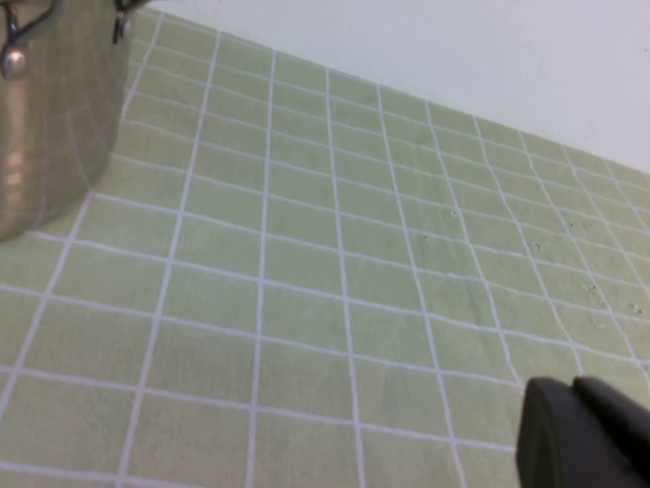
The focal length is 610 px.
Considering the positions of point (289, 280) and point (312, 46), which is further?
point (312, 46)

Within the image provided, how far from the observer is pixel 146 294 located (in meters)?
0.308

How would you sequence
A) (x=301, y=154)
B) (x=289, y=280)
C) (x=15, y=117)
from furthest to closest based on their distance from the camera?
(x=301, y=154) → (x=289, y=280) → (x=15, y=117)

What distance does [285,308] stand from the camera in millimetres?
335

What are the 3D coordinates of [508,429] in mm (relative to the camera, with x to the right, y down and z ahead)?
(98, 92, 330)

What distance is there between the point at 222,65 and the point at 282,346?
11.30 inches

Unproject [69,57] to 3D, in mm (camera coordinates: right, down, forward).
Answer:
(-105, -83, 258)

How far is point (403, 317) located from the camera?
364 mm

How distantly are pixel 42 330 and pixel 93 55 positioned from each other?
12.4 centimetres

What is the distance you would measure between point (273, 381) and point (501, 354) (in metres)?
0.150

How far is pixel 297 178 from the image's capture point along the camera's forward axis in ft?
1.410

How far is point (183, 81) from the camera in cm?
46.8

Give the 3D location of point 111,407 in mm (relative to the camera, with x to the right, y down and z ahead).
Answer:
(-89, 63, 260)

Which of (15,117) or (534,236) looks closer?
(15,117)

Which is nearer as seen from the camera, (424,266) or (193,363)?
(193,363)

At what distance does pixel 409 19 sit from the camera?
1.813 ft

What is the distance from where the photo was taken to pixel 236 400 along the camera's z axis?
11.14 inches

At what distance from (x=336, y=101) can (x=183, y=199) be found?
0.215 m

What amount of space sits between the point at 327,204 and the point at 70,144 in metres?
0.177

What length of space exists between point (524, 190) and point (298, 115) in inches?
8.16

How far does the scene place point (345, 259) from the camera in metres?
0.384

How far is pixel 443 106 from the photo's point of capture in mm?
606

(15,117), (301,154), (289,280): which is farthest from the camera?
(301,154)
